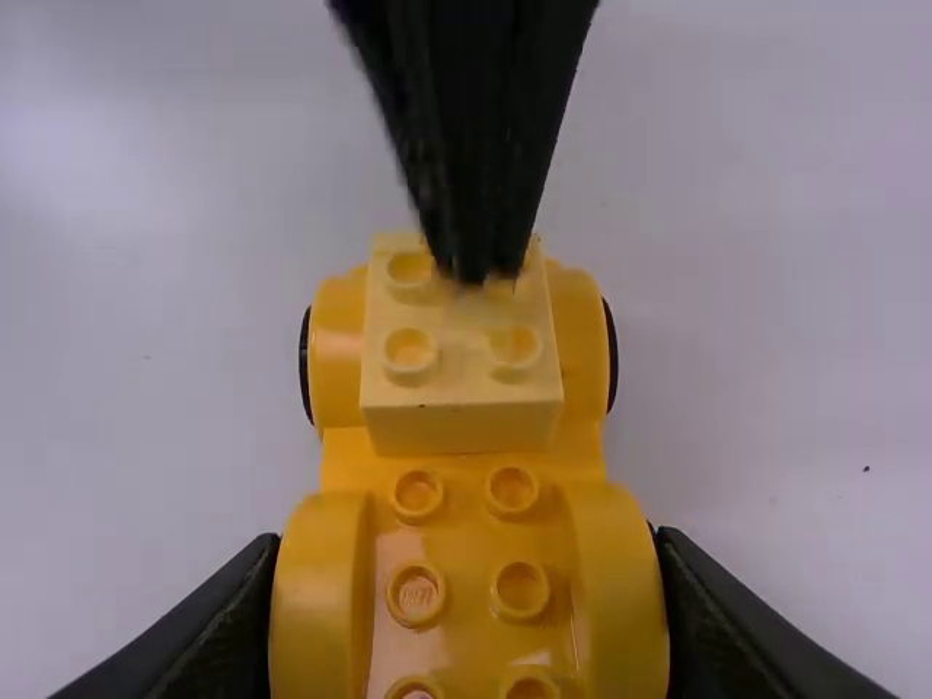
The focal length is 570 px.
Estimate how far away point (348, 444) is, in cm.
10.1
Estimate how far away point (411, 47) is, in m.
0.066
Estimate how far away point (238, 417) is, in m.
0.131
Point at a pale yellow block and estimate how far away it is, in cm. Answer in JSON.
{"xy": [460, 363], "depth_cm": 8.8}
